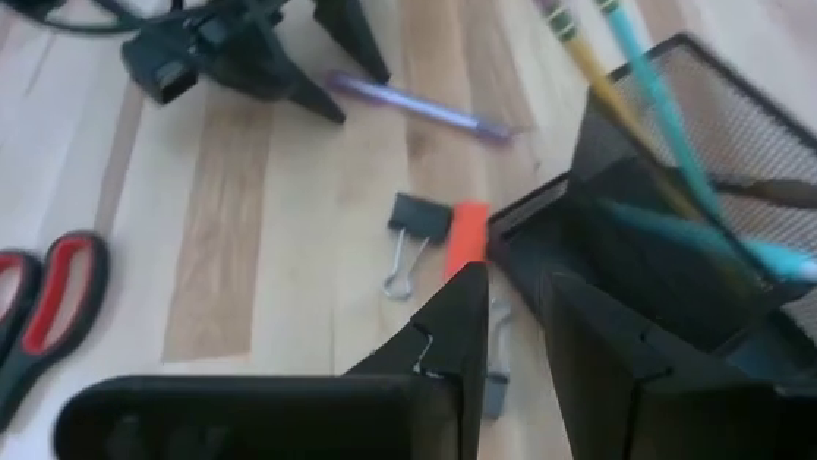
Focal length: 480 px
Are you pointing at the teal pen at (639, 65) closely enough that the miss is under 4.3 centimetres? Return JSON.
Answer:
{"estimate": false}
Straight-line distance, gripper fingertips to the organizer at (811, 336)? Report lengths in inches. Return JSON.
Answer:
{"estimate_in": 7.9}
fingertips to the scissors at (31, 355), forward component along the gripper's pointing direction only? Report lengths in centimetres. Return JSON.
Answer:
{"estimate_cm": 9.7}
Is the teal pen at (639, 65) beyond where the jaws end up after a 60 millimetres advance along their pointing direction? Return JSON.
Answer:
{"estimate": true}
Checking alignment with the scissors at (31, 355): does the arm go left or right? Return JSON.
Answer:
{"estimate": "left"}
